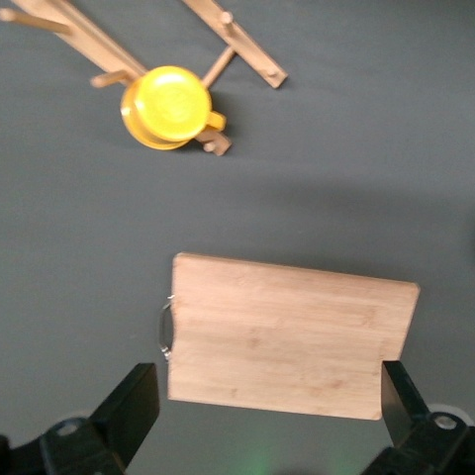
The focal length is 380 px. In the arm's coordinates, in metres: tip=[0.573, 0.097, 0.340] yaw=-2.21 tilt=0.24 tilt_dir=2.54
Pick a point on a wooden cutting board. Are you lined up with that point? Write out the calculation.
Wooden cutting board: at (287, 341)
Spot straight below the gripper: (283, 203)
Offset right in the picture ≈ 0.000 m
Offset up in the picture ≈ -0.202 m
Picture right, in the arm's axes = (cos(yaw), sin(yaw)) = (cos(-2.21), sin(-2.21)) = (-0.597, -0.803)
Picture up, in the arm's axes = (-sin(yaw), cos(yaw)) = (0.803, -0.597)
Move = offset right × picture right + offset up × picture up = 0.000 × (-0.597, -0.803) + (-0.202) × (0.803, -0.597) = (-0.162, 0.121) m
Goal = tip + move = (0.573, 0.097) + (-0.162, 0.121) = (0.411, 0.218) m
Length of the move = √((-0.162)² + 0.121²) = 0.202 m
Lined up (within 0.02 m)? 0.202 ≥ 0.02, so no
